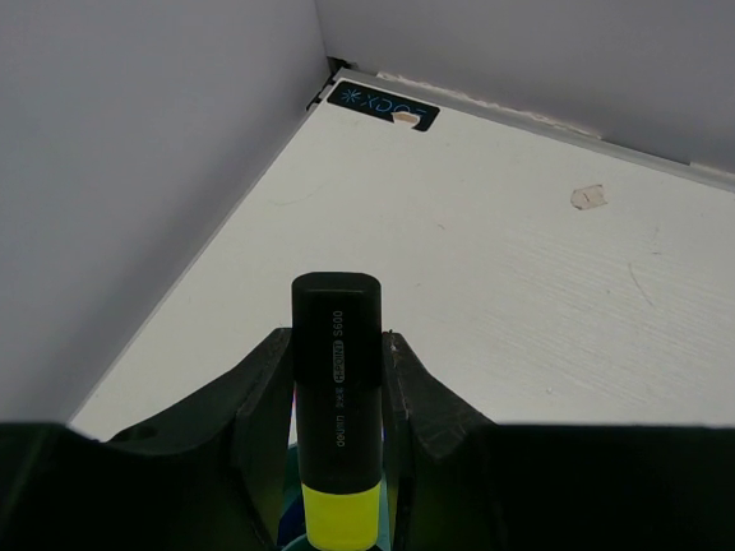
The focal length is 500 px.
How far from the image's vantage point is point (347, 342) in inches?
5.37

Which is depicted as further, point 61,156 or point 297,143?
point 297,143

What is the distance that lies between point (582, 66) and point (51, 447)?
1.555 ft

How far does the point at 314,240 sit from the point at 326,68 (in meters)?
0.245

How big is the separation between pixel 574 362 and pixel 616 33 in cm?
25.3

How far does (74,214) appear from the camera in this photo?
34.7 centimetres

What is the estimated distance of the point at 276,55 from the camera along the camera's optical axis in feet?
1.570

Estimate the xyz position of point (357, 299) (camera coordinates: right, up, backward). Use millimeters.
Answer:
(-3, -6, -135)

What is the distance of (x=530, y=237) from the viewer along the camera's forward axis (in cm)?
40.2

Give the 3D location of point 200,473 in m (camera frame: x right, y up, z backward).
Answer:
(-0.019, -0.023, -0.057)

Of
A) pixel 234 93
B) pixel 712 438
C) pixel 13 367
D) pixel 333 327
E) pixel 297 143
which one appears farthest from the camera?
pixel 297 143

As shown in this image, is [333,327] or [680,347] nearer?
[333,327]

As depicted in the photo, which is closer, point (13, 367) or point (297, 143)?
point (13, 367)

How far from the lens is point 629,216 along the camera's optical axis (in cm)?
40.4

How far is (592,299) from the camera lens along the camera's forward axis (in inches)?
14.58

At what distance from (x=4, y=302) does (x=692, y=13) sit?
507 mm

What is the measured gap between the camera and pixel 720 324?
35.2 cm

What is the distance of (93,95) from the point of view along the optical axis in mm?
328

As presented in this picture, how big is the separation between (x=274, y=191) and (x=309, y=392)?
33.7 centimetres

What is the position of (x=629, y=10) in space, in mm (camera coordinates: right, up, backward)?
(191, 193, -369)

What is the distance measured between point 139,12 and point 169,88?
0.057 metres

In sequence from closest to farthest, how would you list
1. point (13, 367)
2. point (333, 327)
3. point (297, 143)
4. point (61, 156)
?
point (333, 327)
point (61, 156)
point (13, 367)
point (297, 143)

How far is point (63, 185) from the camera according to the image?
0.331 meters
